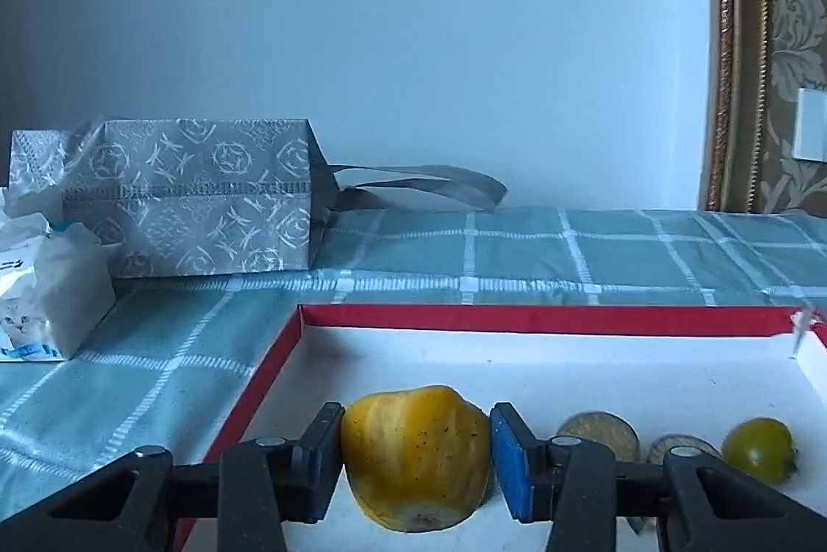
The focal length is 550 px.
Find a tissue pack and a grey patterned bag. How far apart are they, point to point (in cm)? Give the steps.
Tissue pack: pixel (26, 303), depth ~ 29.4 cm
Grey patterned bag: pixel (189, 197), depth ~ 41.3 cm
Offset in the image plane ~ 11.0 cm
Depth offset = 41.3 - 29.4 = 11.9 cm
Straight-line distance = sqrt(offset in the image plane**2 + depth offset**2) = sqrt(11.0**2 + 11.9**2) = 16.2 cm
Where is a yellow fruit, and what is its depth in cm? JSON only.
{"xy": [413, 449], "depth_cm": 12.7}
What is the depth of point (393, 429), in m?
0.13
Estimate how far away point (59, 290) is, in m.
0.32
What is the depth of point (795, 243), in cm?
45.8
